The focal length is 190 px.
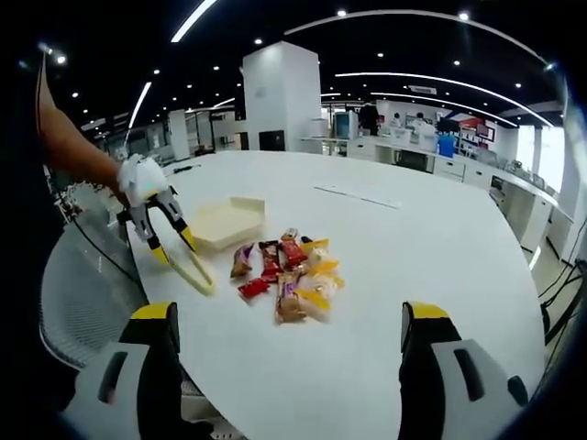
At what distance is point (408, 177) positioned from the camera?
777mm

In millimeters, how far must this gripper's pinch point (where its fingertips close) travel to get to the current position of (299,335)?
113

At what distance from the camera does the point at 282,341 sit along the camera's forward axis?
0.198m

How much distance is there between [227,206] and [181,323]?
365mm

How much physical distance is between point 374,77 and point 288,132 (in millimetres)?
4195

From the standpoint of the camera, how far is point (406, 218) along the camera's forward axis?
438 mm

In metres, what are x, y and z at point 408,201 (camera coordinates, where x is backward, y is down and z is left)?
(-0.532, -0.063, -0.374)

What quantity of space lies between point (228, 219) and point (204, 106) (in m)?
6.657

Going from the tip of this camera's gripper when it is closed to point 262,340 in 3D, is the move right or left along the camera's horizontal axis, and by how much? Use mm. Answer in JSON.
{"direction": "left", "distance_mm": 45}

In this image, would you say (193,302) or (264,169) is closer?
(193,302)

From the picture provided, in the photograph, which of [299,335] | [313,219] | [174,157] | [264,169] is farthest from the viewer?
[174,157]

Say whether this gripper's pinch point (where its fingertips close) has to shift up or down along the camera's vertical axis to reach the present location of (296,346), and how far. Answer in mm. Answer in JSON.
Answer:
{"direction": "down", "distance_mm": 90}

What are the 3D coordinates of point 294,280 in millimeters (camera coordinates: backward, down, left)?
(-267, 84, -6)

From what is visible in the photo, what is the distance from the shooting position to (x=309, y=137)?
116.56 inches

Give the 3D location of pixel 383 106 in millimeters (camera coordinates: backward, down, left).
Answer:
(-5242, -3911, -3192)

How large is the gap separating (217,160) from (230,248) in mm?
1239

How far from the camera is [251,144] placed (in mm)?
3488

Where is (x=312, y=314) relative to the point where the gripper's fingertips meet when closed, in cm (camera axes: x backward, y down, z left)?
(-10.3, 6.7, -1.7)

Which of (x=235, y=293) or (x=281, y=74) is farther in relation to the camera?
(x=281, y=74)

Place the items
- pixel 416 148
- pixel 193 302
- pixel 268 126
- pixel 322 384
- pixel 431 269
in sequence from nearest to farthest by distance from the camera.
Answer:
pixel 322 384 → pixel 193 302 → pixel 431 269 → pixel 416 148 → pixel 268 126

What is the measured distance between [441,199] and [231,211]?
70.6cm

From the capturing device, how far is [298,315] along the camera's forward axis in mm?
228

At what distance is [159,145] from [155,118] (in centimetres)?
97.2

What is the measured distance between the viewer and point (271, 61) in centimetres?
247.3

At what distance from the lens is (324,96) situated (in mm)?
5884

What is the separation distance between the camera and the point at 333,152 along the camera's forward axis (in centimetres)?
364.5

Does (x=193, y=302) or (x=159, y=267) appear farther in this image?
(x=159, y=267)
